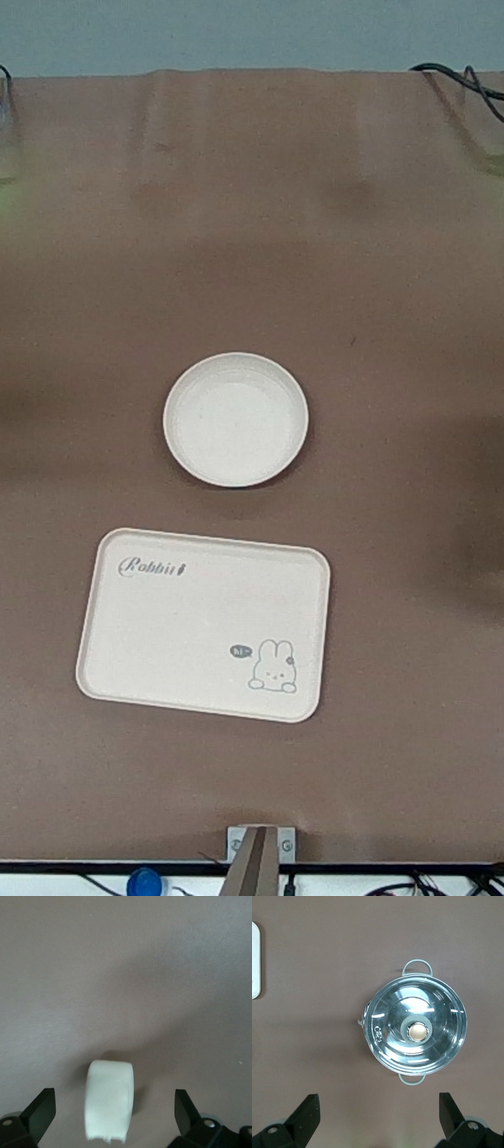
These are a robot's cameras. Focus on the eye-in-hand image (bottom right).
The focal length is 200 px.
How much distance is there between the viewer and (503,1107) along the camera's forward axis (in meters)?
0.622

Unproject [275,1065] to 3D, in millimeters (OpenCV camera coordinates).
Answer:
(-323, 138, 661)

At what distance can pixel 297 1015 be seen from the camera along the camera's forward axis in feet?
2.064

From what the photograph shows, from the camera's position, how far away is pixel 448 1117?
0.392 feet

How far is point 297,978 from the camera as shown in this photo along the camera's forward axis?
612 millimetres

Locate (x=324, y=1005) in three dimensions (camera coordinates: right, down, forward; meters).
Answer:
(-0.159, -0.051, 0.618)

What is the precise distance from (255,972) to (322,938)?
22.0cm

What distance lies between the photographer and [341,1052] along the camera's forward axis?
2.090 ft

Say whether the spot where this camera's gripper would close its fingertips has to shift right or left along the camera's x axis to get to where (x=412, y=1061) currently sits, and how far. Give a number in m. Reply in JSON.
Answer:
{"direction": "right", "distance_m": 0.088}

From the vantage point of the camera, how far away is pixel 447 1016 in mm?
528

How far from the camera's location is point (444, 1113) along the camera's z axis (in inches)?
5.12

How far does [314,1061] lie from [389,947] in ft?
1.351

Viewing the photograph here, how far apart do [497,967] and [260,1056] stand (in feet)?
2.519

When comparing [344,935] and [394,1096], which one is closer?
[344,935]

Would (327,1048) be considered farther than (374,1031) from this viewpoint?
Yes

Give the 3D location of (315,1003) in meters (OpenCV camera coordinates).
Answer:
(-0.184, -0.054, 0.619)

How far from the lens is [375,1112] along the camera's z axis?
0.660 meters

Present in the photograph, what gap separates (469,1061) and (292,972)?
595mm

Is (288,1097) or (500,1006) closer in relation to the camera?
(500,1006)

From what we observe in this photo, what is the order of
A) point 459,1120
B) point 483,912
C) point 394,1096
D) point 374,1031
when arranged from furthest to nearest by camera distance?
point 394,1096, point 483,912, point 374,1031, point 459,1120

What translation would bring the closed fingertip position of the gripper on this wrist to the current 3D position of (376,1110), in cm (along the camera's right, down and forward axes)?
(-0.7, 22.9, 49.5)

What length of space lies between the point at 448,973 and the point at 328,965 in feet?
1.144

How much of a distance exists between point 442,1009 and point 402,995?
11.5cm

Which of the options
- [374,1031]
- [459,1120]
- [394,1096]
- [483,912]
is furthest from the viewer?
[394,1096]

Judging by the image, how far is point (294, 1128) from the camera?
11.7 cm

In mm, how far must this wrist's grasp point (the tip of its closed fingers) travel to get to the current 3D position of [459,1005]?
373

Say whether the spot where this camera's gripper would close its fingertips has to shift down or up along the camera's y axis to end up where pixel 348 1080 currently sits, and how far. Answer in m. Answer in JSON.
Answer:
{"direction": "down", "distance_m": 0.123}
